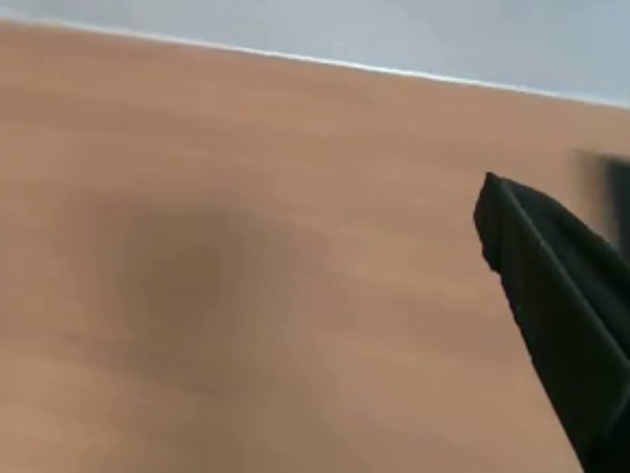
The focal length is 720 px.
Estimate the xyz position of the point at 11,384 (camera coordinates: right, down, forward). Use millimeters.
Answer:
(-198, 99, 444)

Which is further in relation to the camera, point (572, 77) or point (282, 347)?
point (572, 77)

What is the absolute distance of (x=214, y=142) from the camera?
0.612 metres

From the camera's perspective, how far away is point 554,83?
72.2cm

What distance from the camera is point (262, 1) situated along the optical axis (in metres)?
0.663

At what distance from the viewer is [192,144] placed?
60.4 cm

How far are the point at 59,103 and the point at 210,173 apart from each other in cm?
16.1

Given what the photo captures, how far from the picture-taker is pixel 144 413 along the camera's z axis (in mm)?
448

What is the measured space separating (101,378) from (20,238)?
13.8 centimetres

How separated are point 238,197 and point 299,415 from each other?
0.194 meters

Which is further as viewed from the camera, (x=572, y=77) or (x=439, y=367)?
(x=572, y=77)

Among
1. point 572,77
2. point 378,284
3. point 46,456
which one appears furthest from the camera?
point 572,77

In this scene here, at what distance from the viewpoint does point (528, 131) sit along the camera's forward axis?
681mm

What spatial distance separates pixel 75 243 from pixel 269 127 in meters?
0.207

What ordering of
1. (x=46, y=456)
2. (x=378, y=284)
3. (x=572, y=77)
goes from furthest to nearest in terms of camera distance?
(x=572, y=77), (x=378, y=284), (x=46, y=456)

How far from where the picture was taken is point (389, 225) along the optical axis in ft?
1.913

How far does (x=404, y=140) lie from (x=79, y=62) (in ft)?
1.024

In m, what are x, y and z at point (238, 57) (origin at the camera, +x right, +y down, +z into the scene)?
(-0.074, -0.172, 0.680)

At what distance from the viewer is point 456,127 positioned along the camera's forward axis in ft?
2.206

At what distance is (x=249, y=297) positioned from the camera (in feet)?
1.704

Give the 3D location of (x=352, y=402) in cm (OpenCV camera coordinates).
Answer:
(2.1, 10.6, 47.8)
